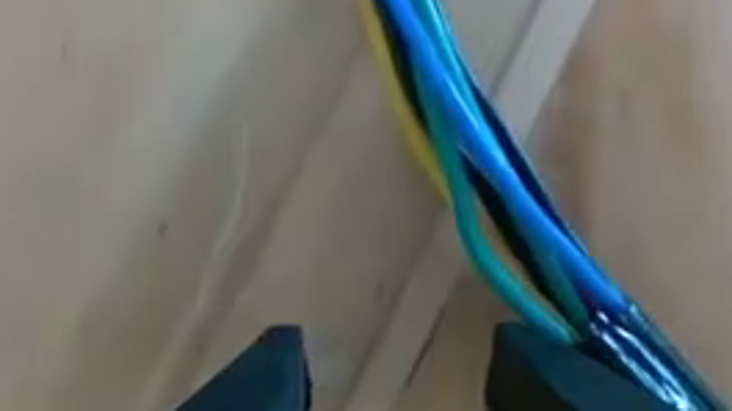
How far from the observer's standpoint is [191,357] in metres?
0.109

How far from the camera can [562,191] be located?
0.364 feet

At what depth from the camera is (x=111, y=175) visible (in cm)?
10.9

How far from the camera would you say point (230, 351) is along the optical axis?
0.358 ft

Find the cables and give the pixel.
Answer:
(426,86)

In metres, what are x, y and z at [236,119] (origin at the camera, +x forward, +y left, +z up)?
(0.110, 0.016, 0.010)

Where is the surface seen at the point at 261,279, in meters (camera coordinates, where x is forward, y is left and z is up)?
(0.109, 0.013, -0.009)

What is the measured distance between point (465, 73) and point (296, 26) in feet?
0.070

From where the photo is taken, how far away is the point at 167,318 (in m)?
0.109

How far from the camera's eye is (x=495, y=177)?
0.109 metres

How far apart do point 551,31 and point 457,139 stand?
18 mm

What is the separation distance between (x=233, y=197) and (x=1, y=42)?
34 mm

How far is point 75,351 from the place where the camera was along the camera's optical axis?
108 mm

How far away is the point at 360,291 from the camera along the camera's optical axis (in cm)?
11.0

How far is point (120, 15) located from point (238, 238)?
0.101 feet
